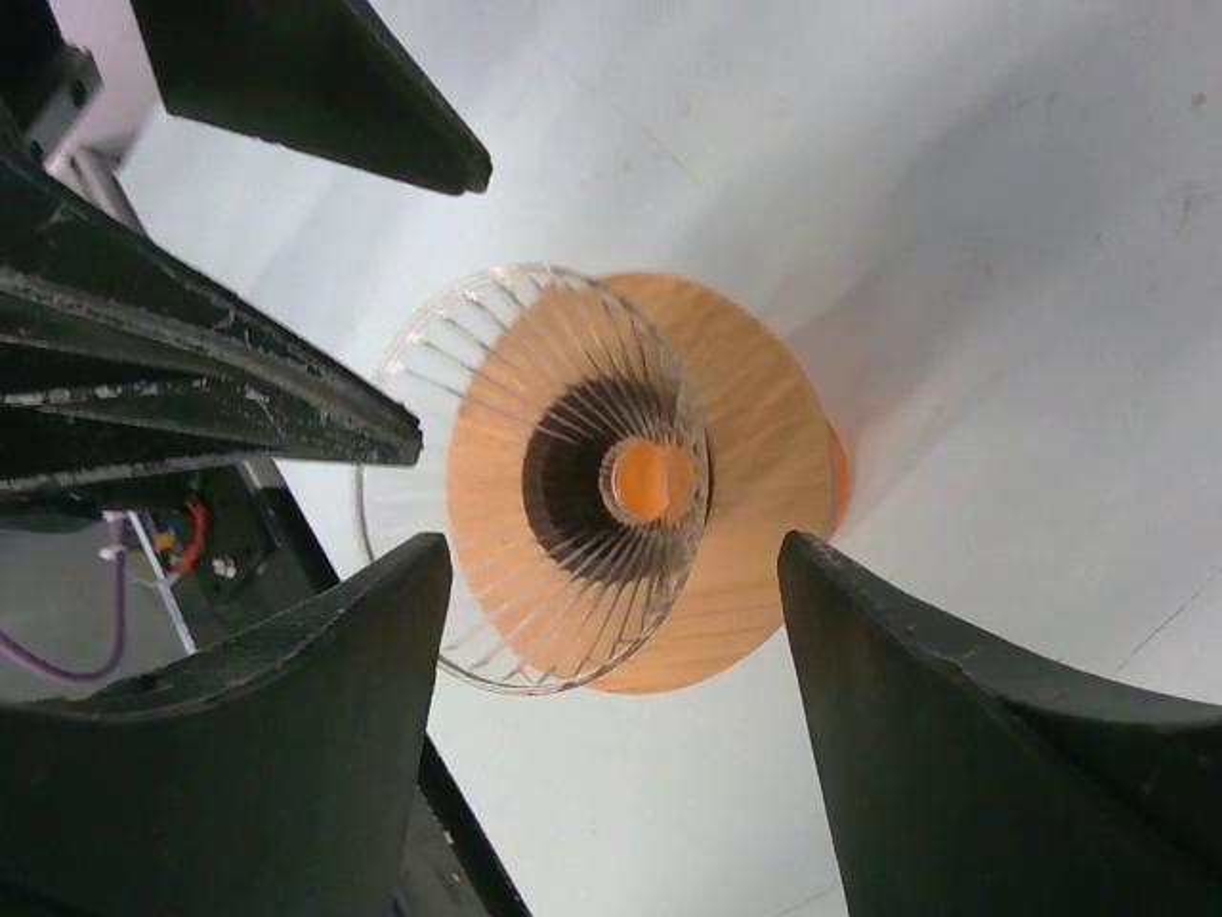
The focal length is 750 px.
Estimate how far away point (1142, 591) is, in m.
0.270
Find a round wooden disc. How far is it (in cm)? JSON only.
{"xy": [774, 449], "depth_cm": 19.0}
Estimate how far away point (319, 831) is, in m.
0.086
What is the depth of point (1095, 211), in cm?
28.0
